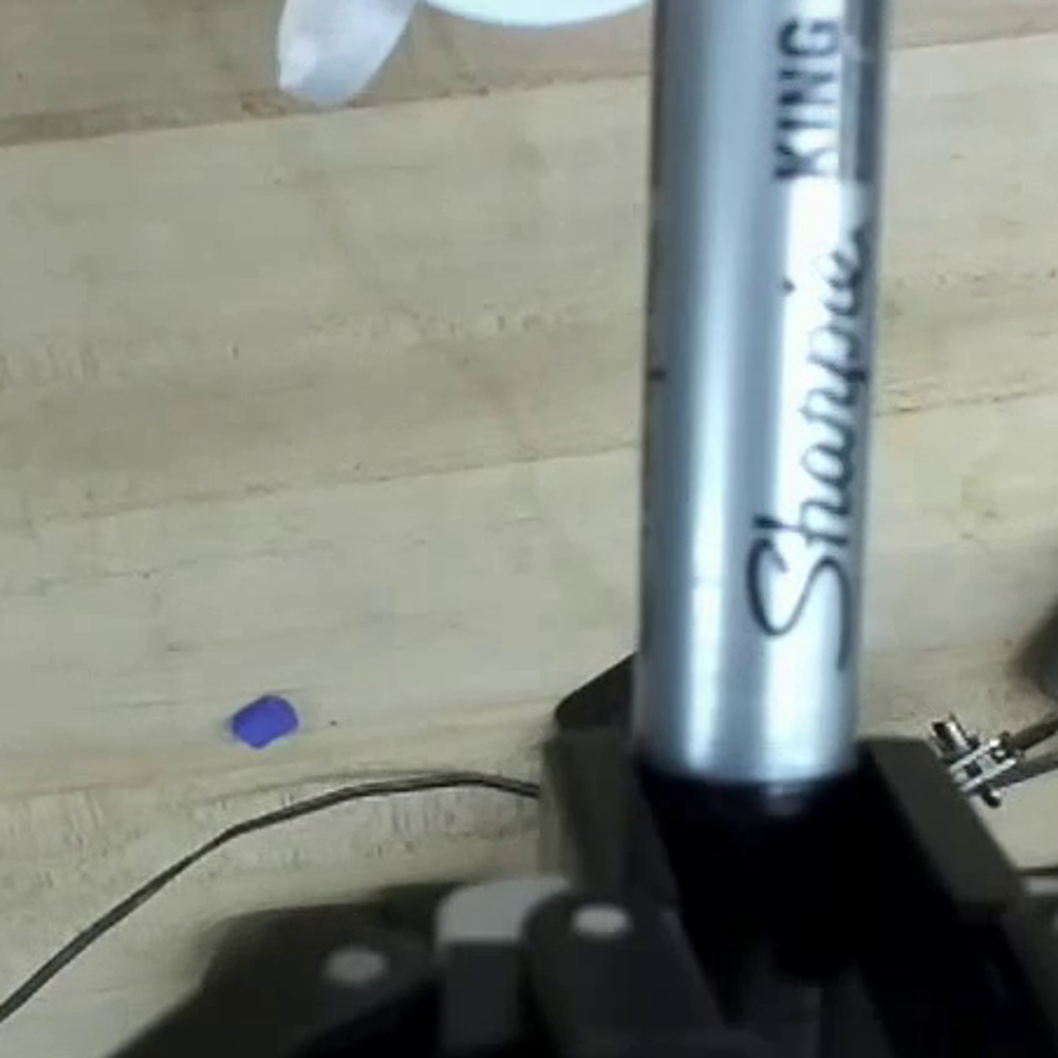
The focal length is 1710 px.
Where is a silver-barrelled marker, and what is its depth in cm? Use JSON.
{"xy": [767, 323], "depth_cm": 15.0}
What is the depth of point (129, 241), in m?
0.342
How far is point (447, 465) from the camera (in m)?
0.397
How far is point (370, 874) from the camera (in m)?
0.501
